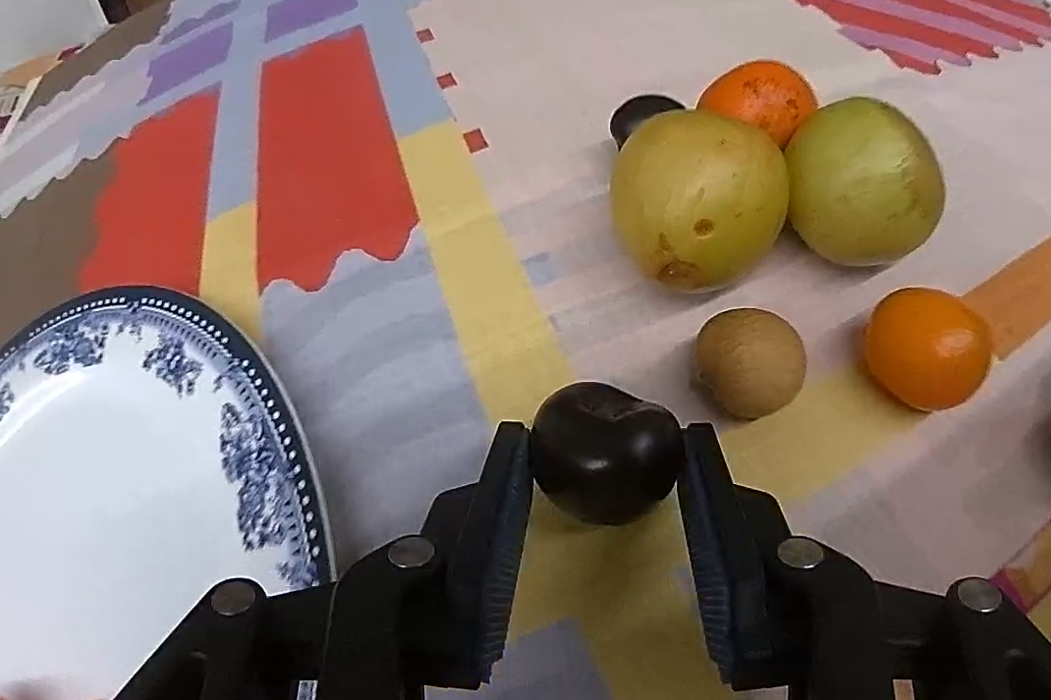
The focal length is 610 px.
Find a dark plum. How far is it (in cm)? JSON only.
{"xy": [607, 465], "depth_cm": 10.6}
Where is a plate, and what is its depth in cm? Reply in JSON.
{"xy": [111, 485], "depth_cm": 13.2}
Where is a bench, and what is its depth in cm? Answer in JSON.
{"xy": [514, 249], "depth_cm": 18.5}
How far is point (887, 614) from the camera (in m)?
0.07
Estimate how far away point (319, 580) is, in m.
0.11
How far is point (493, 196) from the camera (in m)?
0.20
